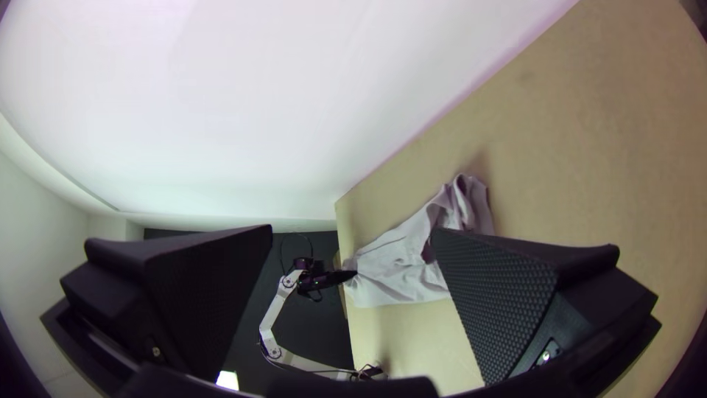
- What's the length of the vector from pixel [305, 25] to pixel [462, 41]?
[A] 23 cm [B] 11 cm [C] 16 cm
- [A] 23 cm
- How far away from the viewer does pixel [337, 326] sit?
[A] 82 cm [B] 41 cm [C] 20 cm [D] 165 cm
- [D] 165 cm
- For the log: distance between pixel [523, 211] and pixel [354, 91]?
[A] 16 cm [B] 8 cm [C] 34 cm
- [C] 34 cm
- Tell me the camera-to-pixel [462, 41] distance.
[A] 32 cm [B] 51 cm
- [A] 32 cm
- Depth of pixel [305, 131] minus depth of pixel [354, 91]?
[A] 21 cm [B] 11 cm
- [B] 11 cm
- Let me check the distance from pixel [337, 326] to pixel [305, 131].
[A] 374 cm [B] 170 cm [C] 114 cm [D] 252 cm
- [B] 170 cm
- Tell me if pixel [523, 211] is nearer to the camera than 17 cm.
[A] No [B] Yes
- [A] No
